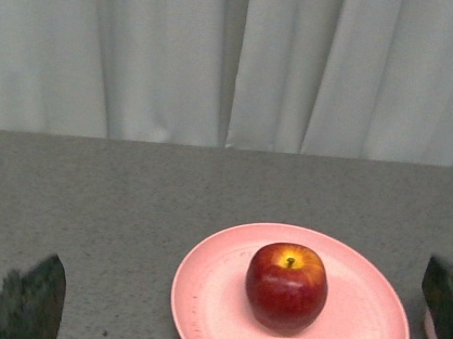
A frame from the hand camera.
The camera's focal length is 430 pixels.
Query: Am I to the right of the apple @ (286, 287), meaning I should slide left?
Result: No.
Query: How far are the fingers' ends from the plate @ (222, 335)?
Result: Around 33 centimeters.
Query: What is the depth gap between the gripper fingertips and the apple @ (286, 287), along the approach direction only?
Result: Around 20 centimeters.
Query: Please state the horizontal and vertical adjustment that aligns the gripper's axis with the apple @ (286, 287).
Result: Right by 7 centimeters, down by 20 centimeters.
